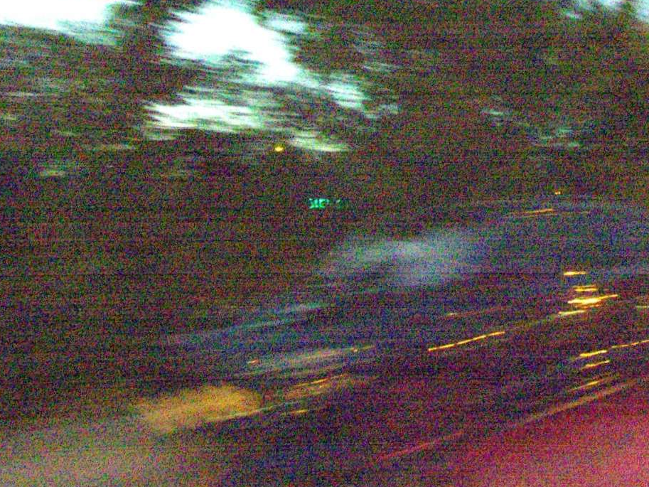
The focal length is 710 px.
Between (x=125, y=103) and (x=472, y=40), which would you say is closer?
(x=125, y=103)

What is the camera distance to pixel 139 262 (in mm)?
7972

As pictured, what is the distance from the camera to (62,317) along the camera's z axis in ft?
24.1

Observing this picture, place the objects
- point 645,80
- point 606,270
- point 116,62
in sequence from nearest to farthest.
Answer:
point 606,270
point 116,62
point 645,80

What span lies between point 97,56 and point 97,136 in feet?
3.20

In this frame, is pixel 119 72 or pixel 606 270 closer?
pixel 606 270

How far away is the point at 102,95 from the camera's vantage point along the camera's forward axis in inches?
283

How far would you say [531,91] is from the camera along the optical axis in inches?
384

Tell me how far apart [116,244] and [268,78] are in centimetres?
498

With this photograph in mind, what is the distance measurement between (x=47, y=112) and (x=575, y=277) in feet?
18.6

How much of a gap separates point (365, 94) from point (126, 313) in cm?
359

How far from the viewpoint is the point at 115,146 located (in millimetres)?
7573

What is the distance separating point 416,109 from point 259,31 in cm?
221

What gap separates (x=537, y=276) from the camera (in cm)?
431

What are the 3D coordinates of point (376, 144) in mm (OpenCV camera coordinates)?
(669, -1226, 8964)

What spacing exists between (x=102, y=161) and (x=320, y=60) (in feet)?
8.10

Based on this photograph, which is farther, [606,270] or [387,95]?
[387,95]

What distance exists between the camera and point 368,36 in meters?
8.07

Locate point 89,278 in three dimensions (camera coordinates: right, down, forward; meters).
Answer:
(-2.23, 0.31, 7.04)

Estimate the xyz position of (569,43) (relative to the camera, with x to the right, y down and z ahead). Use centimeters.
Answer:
(417, -329, 1153)

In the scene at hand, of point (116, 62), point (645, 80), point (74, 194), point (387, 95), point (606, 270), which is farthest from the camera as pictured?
point (645, 80)

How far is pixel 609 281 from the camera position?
447 centimetres

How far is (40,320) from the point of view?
7.64 meters
